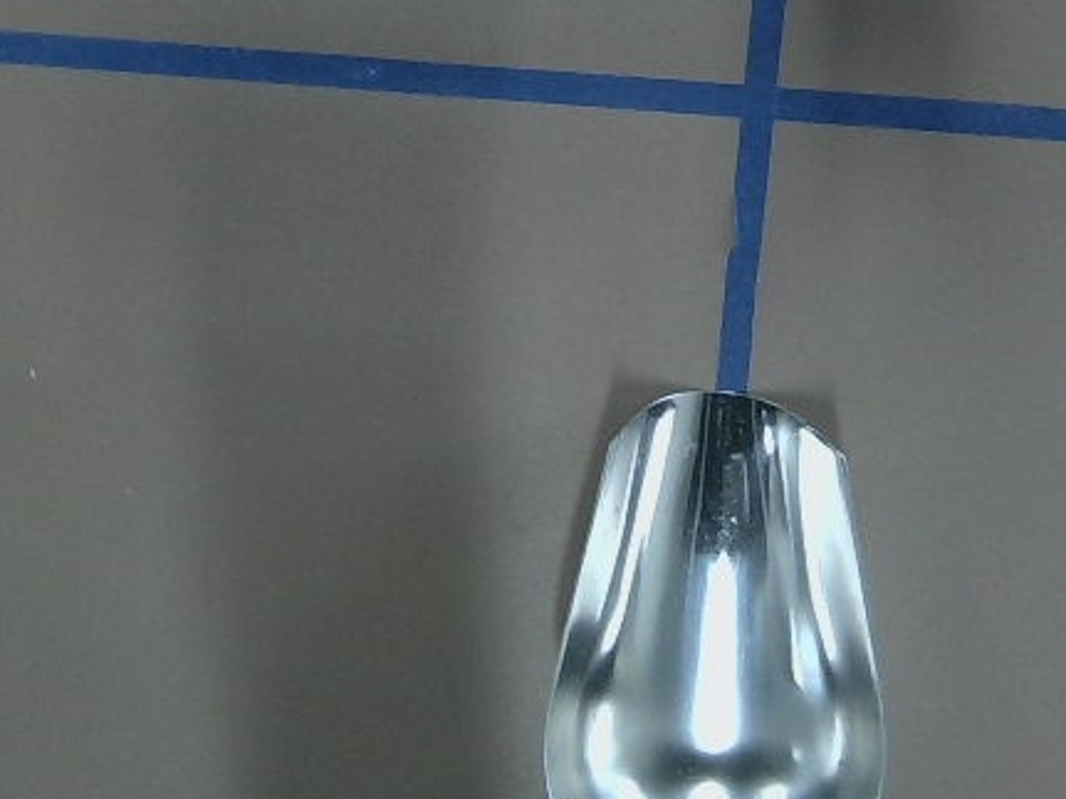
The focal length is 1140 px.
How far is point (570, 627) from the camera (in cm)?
34.3
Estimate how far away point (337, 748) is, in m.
0.369
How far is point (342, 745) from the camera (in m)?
0.369
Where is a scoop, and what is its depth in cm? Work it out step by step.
Location: (716, 716)
Edge pixels: (562, 653), (871, 653)
Size in pixels = 871 - 562 = 309 px
True size ≈ 9.1 cm
Distance = focal length × true size / size in pixels = 1140 × 9.1 / 309 = 33.6 cm
